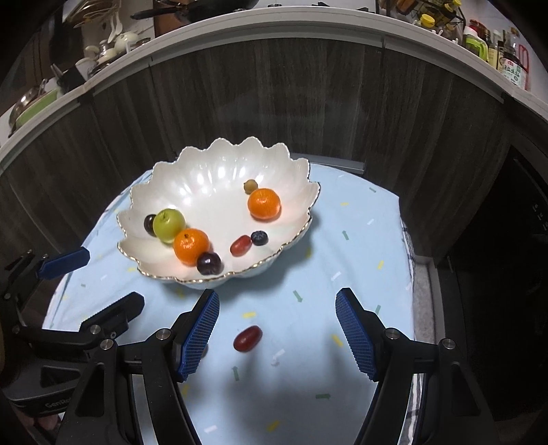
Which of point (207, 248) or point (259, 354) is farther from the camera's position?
point (207, 248)

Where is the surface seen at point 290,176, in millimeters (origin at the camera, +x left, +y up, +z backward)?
(-20, 90, -310)

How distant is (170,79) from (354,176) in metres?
0.54

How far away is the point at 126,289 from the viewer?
23.7cm

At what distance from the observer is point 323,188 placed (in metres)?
0.35

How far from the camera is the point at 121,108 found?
47.4cm

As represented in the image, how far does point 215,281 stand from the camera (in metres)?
0.19

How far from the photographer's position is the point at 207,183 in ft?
1.18

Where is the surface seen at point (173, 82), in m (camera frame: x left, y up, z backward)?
(0.280, 0.415, -0.408)

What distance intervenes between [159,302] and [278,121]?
465 millimetres

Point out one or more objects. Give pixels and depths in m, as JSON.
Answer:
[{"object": "red grape", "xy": [247, 338], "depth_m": 0.192}, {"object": "white scalloped bowl", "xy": [206, 185], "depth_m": 0.358}]

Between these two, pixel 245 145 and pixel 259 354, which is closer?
pixel 259 354

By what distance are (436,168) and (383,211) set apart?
32.3cm

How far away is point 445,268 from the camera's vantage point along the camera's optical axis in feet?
1.95

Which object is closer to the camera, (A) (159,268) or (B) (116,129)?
(A) (159,268)

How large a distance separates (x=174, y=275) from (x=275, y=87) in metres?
0.44

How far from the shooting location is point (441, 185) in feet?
1.50

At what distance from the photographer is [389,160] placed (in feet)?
1.53
